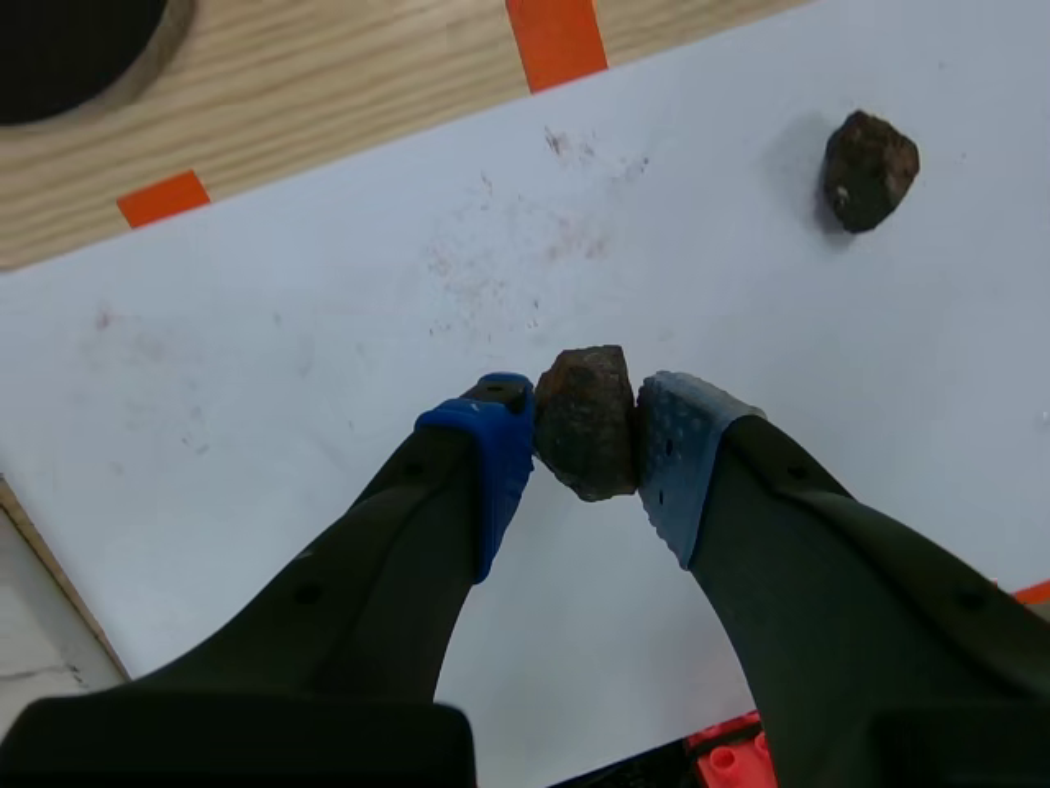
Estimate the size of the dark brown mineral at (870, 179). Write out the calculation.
Physical size: about 2.3 cm
Edge pixels: (827, 146), (899, 201)
Size in pixels = sqrt((899 - 827)^2 + (201 - 146)^2) = 91 px
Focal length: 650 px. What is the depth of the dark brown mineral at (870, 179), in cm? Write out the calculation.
Depth = focal length * physical size / size in pixels = 650 * 2.3 / 91 = 16.4 cm
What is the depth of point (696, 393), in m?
0.119
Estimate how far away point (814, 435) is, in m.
0.196
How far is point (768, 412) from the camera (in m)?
0.192
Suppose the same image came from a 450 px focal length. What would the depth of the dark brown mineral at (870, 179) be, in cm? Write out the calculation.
Depth = focal length * physical size / size in pixels = 450 * 2.3 / 91 = 11.4 cm
